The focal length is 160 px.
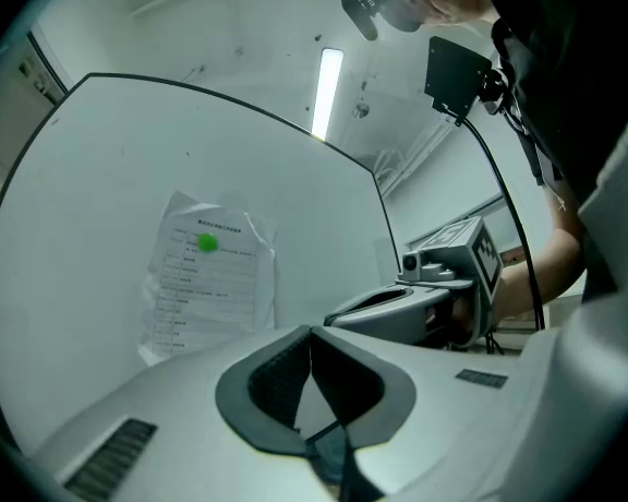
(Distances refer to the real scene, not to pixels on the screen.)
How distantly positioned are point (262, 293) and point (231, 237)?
11.4 centimetres

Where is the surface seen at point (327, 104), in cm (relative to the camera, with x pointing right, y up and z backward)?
(15.6, 154.0, -137.1)

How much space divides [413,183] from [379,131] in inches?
49.34

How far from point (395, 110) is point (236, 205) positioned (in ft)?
10.245

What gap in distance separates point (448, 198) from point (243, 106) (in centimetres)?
315.4

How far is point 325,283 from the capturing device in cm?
38.4

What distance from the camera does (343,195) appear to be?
54.9 cm

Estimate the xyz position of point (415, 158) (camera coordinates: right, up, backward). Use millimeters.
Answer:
(1706, 1512, -2268)

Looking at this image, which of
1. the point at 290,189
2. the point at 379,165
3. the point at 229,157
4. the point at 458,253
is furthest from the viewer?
the point at 379,165

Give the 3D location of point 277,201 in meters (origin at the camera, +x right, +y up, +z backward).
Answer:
(-0.084, 0.114, -0.362)

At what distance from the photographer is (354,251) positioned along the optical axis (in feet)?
1.620

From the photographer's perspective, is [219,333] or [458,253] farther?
[219,333]

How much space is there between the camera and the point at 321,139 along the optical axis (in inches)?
22.49

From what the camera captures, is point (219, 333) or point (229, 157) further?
point (229, 157)

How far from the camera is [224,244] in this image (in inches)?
10.34

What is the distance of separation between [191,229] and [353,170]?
2.138 feet

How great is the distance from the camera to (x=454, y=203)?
218.5 centimetres

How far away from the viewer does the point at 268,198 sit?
0.348 m

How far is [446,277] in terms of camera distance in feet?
0.448

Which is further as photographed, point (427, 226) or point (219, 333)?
point (427, 226)

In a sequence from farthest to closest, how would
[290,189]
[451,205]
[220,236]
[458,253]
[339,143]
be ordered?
[339,143], [451,205], [290,189], [220,236], [458,253]

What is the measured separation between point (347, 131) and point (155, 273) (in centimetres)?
314.3

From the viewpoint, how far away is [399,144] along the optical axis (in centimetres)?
258.0
